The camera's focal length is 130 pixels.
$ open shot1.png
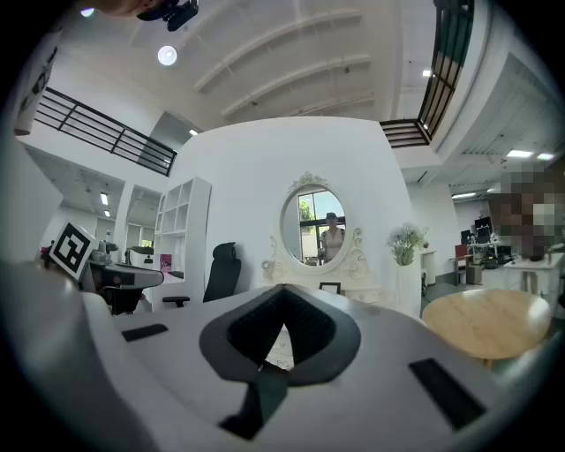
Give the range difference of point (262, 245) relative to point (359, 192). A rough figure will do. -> 0.2 meters behind.
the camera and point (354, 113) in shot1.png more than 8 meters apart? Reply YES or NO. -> NO
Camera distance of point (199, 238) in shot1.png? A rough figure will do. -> About 1.4 meters from the camera.
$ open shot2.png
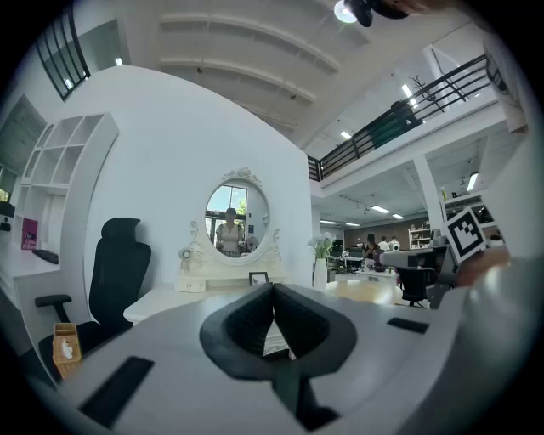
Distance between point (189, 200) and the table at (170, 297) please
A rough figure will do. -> roughly 0.6 meters
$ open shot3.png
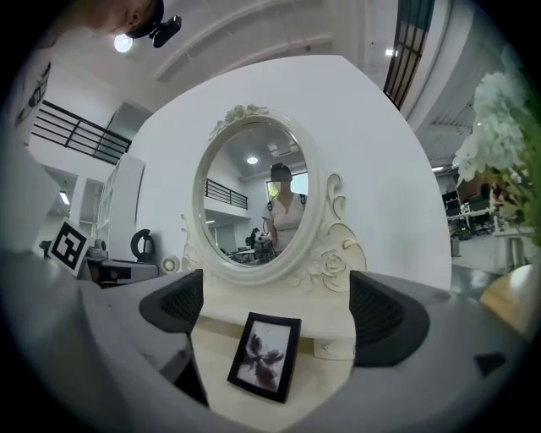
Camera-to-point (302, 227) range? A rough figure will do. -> 0.3 meters.
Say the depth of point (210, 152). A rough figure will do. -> Around 0.5 meters.
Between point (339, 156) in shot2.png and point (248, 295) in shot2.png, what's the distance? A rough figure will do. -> 4.1 meters
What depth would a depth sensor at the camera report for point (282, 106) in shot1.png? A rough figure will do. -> Its depth is about 4.2 meters.
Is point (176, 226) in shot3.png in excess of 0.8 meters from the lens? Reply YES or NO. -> NO
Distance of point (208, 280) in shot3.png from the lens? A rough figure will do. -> The depth is 0.4 meters.
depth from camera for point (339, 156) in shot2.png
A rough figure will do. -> Roughly 3.2 meters from the viewpoint.
